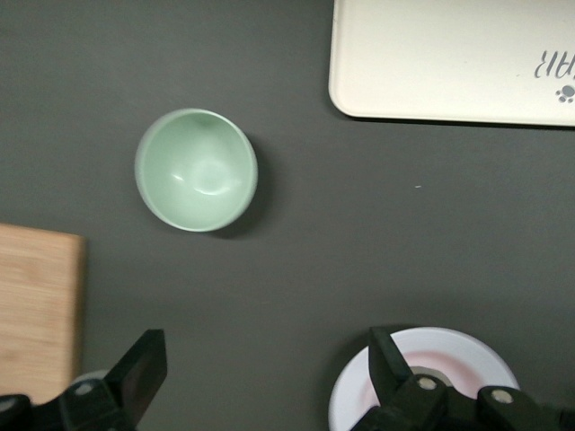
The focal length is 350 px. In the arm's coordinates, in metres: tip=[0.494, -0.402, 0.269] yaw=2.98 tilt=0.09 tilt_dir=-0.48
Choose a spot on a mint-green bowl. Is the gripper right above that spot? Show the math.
Mint-green bowl: pixel (196, 165)
Going straight down, the gripper lands at: (301, 255)
Offset right in the image ≈ -0.129 m
Offset up in the image ≈ 0.115 m
Image right, in the arm's axes = (cos(yaw), sin(yaw)) = (cos(2.98), sin(2.98)) = (-0.987, 0.161)
Image up, in the arm's axes = (-sin(yaw), cos(yaw)) = (-0.161, -0.987)
Move = offset right · image right + offset up · image up = -0.129 · (-0.987, 0.161) + 0.115 · (-0.161, -0.987) = (0.109, -0.134) m
New position = tip + move = (0.494, -0.402) + (0.109, -0.134) = (0.603, -0.536) m
Length of the move = √(0.109² + (-0.134)²) = 0.173 m
Lined up (within 0.02 m)? 0.173 ≥ 0.02, so no
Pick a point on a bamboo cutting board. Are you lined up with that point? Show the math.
Bamboo cutting board: pixel (40, 260)
Going straight down, the gripper lands at: (301, 255)
Offset right in the image ≈ -0.342 m
Offset up in the image ≈ -0.004 m
Image right, in the arm's axes = (cos(yaw), sin(yaw)) = (cos(2.98), sin(2.98)) = (-0.987, 0.161)
Image up, in the arm's axes = (-sin(yaw), cos(yaw)) = (-0.161, -0.987)
Move = offset right · image right + offset up · image up = -0.342 · (-0.987, 0.161) + (-0.004) · (-0.161, -0.987) = (0.338, -0.051) m
New position = tip + move = (0.494, -0.402) + (0.338, -0.051) = (0.832, -0.453) m
Length of the move = √(0.338² + (-0.051)²) = 0.342 m
Lined up (within 0.02 m)? 0.342 ≥ 0.02, so no
